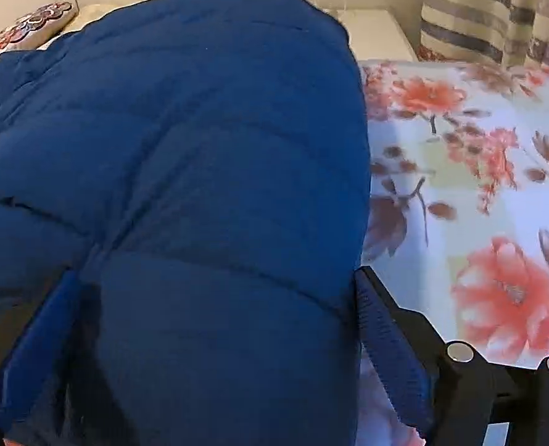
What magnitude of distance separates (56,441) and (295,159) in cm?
13.1

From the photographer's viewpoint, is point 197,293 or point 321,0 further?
point 321,0

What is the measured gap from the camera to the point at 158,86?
146 mm

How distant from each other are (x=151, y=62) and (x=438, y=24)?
75.6 cm

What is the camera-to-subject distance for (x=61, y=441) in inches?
3.71

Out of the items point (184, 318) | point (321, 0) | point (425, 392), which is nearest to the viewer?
point (425, 392)

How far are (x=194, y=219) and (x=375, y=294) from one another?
0.197ft

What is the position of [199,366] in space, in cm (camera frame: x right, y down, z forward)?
(-1.9, 3.9, 9.5)

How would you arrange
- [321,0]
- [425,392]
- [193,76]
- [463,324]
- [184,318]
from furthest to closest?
1. [321,0]
2. [463,324]
3. [193,76]
4. [184,318]
5. [425,392]

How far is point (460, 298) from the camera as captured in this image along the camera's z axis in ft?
0.622

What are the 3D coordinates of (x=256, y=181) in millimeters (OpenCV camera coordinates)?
(-6, -14, 127)

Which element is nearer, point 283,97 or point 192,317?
point 192,317

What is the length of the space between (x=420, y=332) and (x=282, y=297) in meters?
0.042

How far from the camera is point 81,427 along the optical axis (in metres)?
0.091

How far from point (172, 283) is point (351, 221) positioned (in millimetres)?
71

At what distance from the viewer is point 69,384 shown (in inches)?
3.73

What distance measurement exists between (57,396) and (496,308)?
20.6 cm

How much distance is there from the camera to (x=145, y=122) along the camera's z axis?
13.7cm

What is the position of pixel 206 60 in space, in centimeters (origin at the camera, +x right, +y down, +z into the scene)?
(-3.0, -7.3, 15.9)

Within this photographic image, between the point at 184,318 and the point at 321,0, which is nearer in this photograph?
the point at 184,318

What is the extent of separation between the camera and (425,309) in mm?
188

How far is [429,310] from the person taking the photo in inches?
7.38

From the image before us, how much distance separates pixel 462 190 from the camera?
0.244m
